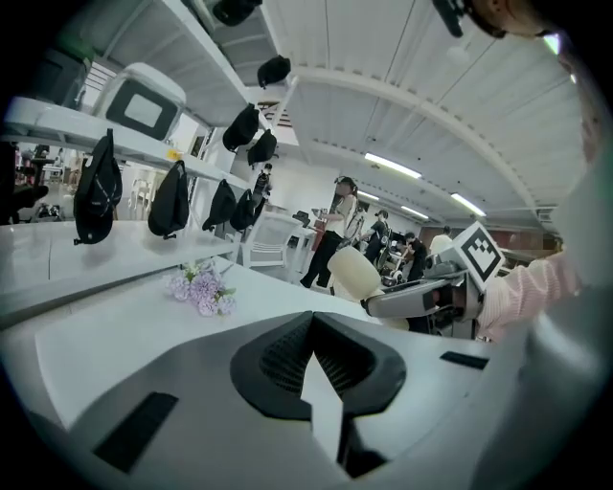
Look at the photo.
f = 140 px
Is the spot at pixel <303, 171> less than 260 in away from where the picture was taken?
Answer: yep
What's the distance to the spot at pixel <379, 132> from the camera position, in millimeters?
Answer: roughly 2122 mm
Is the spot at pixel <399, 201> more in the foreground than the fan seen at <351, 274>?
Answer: nope
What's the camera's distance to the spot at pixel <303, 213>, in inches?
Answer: roughly 152.9 in
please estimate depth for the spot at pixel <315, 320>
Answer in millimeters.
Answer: roughly 98 mm
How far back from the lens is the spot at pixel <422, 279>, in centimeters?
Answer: roughly 18.6 cm
